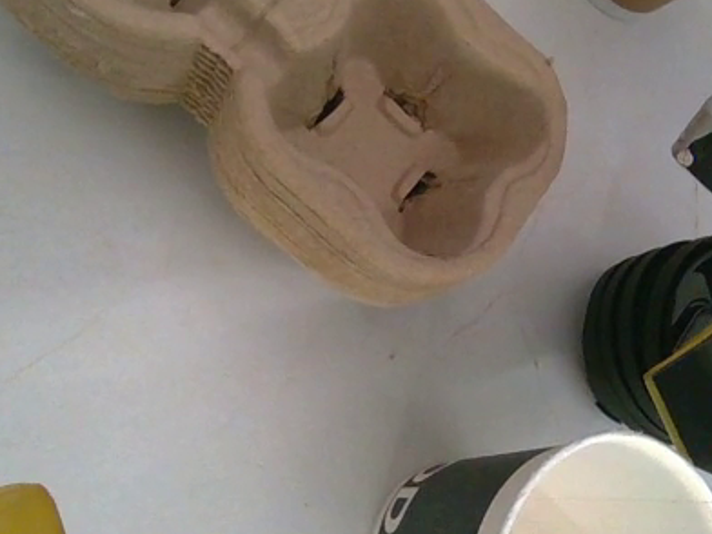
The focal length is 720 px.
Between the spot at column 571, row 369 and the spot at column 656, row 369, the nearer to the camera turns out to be the spot at column 656, row 369.
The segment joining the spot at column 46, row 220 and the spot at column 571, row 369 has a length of 232 mm.
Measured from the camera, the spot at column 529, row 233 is 339 mm away.
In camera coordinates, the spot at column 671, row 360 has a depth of 237 mm.
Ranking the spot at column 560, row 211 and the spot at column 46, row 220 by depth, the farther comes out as the spot at column 560, row 211.
